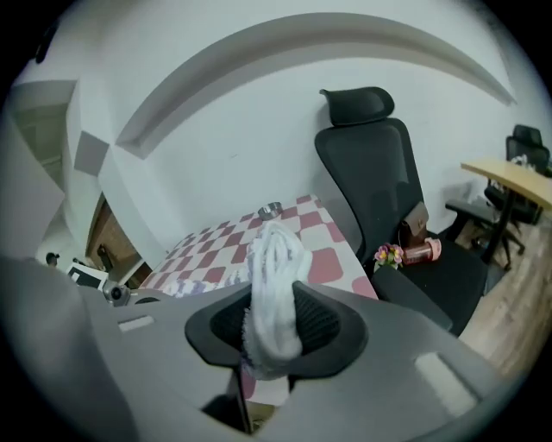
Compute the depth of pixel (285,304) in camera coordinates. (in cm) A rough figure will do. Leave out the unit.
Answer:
10
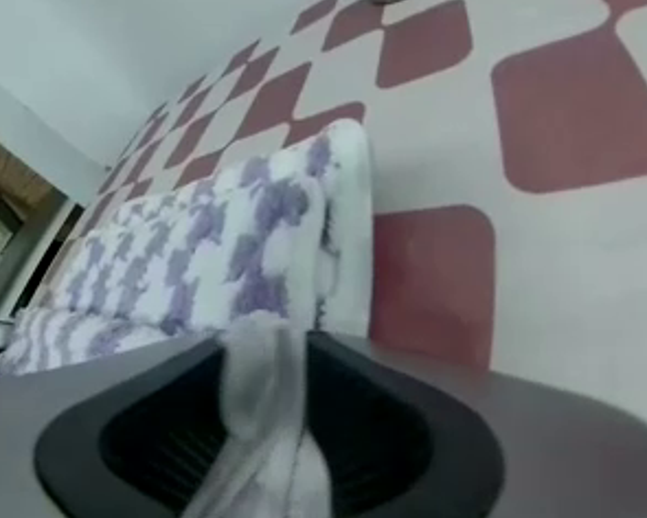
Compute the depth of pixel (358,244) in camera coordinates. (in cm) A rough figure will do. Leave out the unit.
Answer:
14
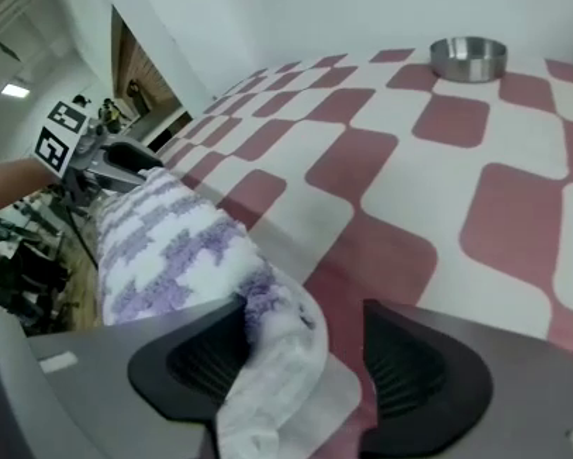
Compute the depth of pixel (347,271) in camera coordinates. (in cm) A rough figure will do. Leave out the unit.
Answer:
13
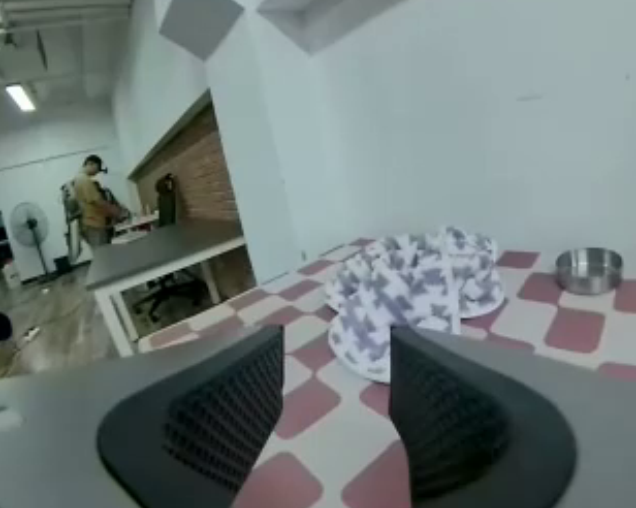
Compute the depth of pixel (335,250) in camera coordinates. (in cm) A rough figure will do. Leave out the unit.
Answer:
84
